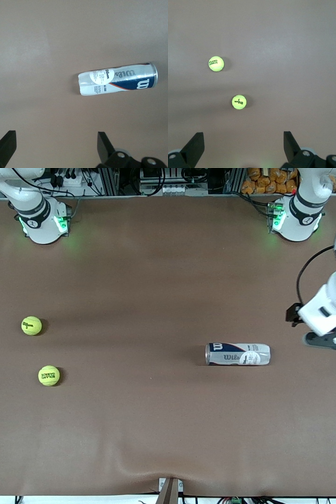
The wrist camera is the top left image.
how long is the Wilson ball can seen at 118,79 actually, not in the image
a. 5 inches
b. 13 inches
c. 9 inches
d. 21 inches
c
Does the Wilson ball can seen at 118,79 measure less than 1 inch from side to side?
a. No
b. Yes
a
